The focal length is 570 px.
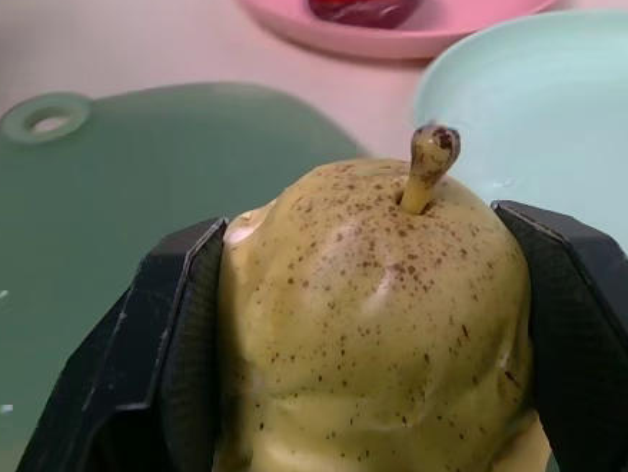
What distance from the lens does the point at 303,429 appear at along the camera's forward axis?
0.07 meters

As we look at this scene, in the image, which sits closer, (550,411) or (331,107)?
(550,411)

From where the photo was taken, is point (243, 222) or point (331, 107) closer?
point (243, 222)

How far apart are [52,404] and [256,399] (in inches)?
1.02

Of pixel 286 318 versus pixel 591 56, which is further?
pixel 591 56

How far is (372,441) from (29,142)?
0.21m

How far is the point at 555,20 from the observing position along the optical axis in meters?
0.26

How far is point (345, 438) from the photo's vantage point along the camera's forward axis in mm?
72

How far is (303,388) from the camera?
0.239ft

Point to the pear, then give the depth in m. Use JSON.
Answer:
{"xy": [375, 343], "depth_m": 0.070}

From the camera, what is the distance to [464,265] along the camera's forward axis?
75mm

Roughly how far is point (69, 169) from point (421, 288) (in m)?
0.18

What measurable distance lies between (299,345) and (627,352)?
0.04 m

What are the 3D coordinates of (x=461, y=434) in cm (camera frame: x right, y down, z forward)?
(1.9, 2.5, 7.4)

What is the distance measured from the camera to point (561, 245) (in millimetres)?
78

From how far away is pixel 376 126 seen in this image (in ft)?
0.78

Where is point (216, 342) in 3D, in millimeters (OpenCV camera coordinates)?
(-14, 15, 84)

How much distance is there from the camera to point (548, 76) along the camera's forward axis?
0.25m
